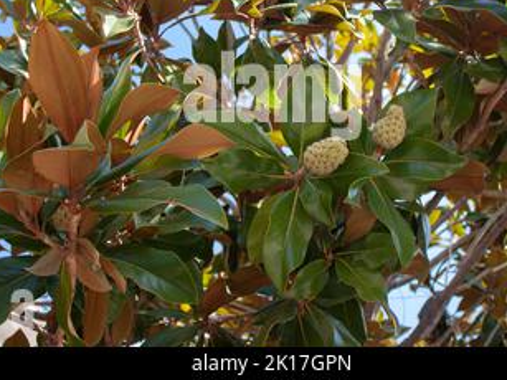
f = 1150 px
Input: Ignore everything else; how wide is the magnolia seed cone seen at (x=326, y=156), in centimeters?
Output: Approx. 4.6 centimeters
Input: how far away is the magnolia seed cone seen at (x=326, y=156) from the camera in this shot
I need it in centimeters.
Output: Approx. 163.8 centimeters
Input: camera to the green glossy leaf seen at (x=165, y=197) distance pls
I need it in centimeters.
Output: Approx. 148.1 centimeters
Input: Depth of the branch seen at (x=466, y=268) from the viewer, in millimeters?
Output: Approx. 2102 millimeters
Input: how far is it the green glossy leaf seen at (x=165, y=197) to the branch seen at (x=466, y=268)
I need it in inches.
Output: Approx. 31.9 inches
